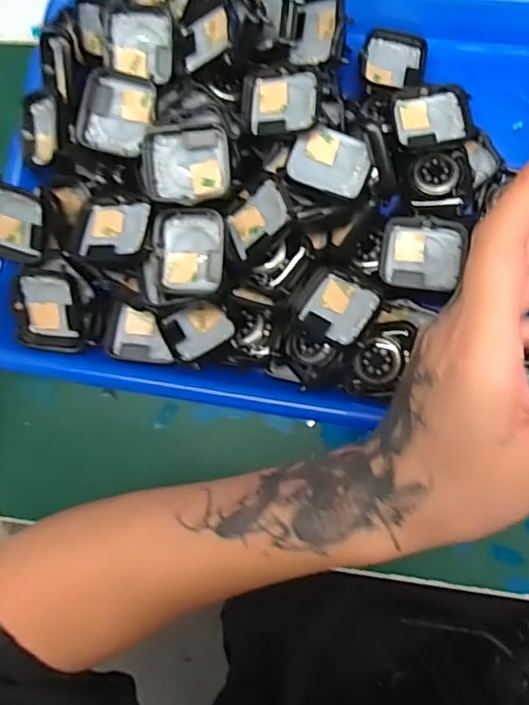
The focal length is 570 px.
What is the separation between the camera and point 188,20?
295mm

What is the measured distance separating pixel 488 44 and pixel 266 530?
0.30 meters

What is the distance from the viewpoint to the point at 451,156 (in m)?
0.29

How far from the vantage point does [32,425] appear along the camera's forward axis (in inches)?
13.83

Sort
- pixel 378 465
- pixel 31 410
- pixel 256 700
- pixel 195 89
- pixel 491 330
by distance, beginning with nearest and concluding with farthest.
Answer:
pixel 491 330, pixel 378 465, pixel 195 89, pixel 31 410, pixel 256 700

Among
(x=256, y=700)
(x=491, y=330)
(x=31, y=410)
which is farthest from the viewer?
(x=256, y=700)

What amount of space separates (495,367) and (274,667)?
0.36 m

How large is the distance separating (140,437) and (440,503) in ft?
0.65

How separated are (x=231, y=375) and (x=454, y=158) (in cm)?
17.3

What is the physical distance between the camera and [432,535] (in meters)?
0.22

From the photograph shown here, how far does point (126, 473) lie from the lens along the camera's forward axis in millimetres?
365

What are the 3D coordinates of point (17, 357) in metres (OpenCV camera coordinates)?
(-0.137, 0.001, 0.334)

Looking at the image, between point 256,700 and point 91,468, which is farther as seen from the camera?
point 256,700

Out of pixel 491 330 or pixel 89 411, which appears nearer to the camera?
pixel 491 330

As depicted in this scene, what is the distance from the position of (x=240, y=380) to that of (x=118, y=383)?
0.07m

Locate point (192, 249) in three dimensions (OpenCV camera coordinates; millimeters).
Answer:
(-37, -54, 292)

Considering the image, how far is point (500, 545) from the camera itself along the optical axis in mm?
304

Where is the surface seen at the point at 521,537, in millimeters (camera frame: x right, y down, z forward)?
(136, 97, 302)

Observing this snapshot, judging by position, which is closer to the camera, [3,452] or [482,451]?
[482,451]

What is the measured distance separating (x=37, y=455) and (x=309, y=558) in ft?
0.64

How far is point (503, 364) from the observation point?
18.9 cm

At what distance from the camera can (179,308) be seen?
321mm

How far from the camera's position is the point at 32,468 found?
14.21 inches
